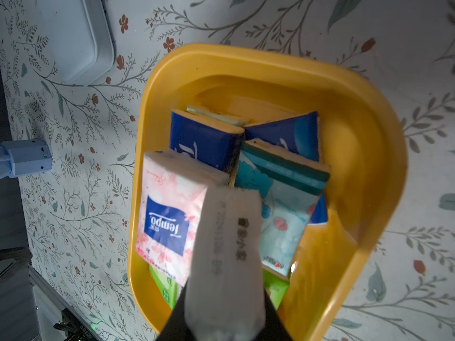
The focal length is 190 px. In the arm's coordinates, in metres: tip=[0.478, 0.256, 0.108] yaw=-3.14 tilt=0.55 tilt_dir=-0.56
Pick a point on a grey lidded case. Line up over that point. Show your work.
Grey lidded case: pixel (79, 38)
Spot straight below the gripper: (275, 207)
Gap right in the picture ≈ -0.231 m
Gap up in the picture ≈ 0.165 m
Picture right, in the arm's axes = (cos(yaw), sin(yaw)) = (cos(-3.14), sin(-3.14)) = (-1.000, -0.002)
Picture up, in the arm's axes = (-sin(yaw), cos(yaw)) = (0.002, -1.000)
Move = gap right × picture right + gap up × picture up = -0.231 × (-1.000, -0.002) + 0.165 × (0.002, -1.000) = (0.231, -0.165) m
Target = tip + move = (0.478, 0.256) + (0.231, -0.165) = (0.709, 0.091) m
Length of the move = √(0.231² + (-0.165)²) = 0.284 m
Lined up to begin with (within 0.02 m)? 0.284 ≥ 0.02, so no
